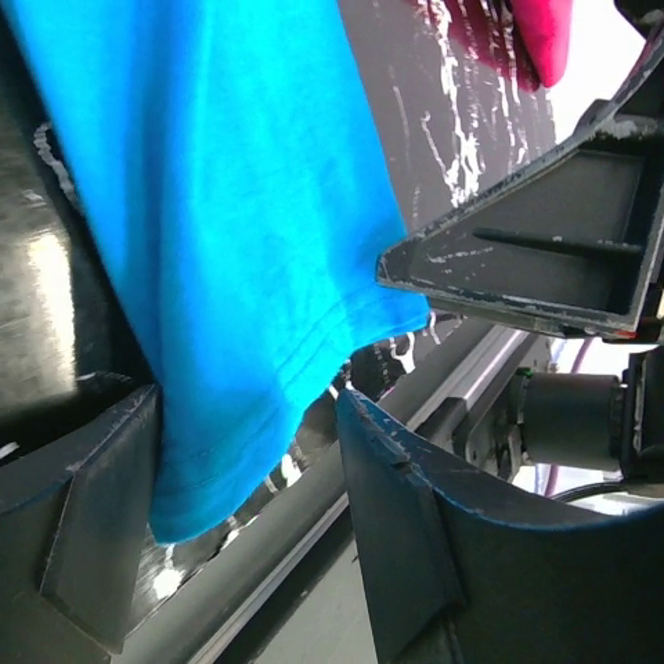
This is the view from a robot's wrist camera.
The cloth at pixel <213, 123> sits 8.1 cm from the gripper's fingertips.
